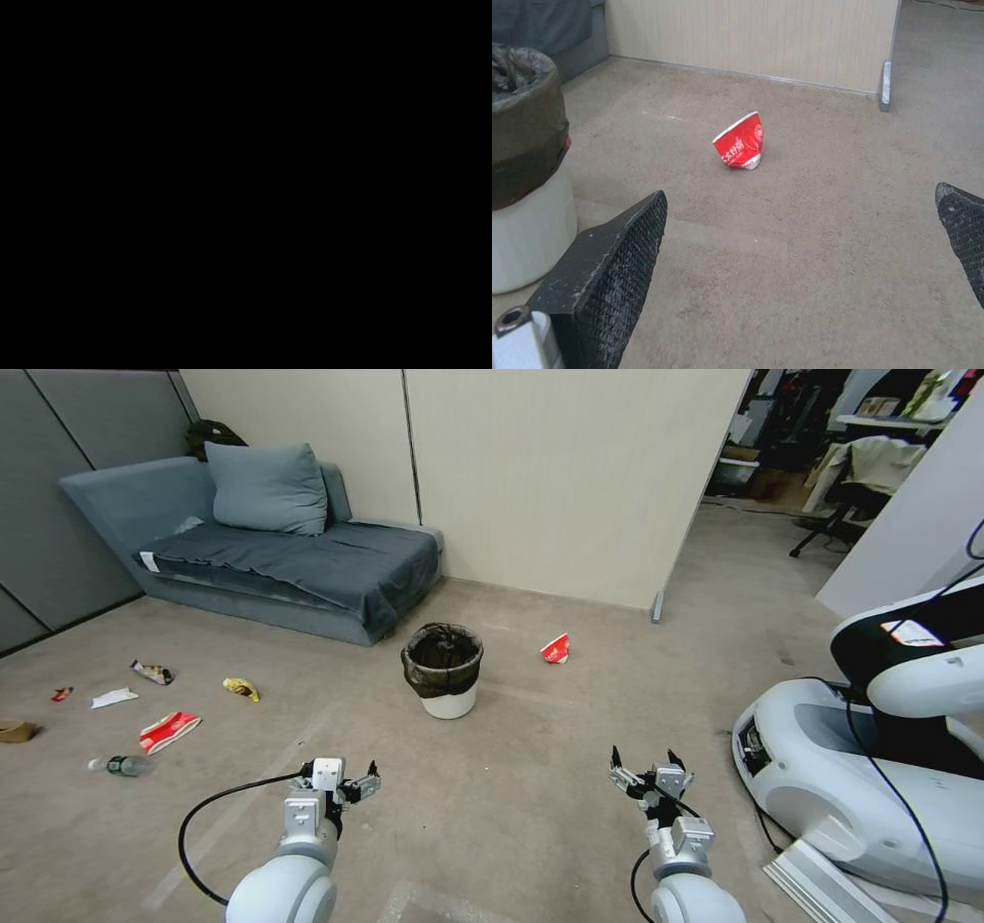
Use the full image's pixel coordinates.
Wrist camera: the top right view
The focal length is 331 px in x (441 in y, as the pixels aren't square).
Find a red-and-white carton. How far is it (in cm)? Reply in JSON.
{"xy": [741, 143], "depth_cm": 89.1}
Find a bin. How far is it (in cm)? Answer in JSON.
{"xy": [512, 238], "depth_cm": 52.4}
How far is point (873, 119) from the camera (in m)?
1.125
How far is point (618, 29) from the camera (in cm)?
149.5
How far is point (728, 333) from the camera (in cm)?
49.0
